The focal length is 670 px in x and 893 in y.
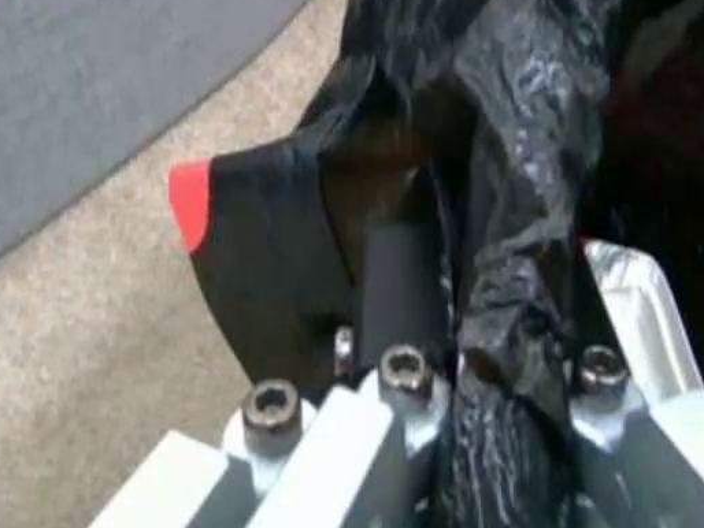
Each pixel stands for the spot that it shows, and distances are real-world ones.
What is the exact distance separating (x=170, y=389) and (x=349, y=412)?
405 mm

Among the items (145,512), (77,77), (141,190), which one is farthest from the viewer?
(141,190)

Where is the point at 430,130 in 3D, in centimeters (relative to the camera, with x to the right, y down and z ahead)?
(1.5, -1.8, 12.1)

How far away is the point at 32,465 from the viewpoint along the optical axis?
17.23 inches

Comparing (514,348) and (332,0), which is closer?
(514,348)

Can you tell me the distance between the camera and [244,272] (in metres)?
0.174

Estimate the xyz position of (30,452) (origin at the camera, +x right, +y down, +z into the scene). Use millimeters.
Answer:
(-202, 89, 442)

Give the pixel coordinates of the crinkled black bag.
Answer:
(510, 75)

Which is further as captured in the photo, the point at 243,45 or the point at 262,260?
the point at 243,45

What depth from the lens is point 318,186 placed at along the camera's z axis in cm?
14.8

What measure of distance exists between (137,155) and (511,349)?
50.8 centimetres

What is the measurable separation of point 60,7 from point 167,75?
0.358 feet

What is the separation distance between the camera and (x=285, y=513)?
2.98 inches

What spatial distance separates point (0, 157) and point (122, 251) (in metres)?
0.096

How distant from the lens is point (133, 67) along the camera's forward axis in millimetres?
508

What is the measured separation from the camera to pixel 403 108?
0.131m

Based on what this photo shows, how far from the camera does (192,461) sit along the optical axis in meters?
0.084

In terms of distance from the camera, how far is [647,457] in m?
0.083
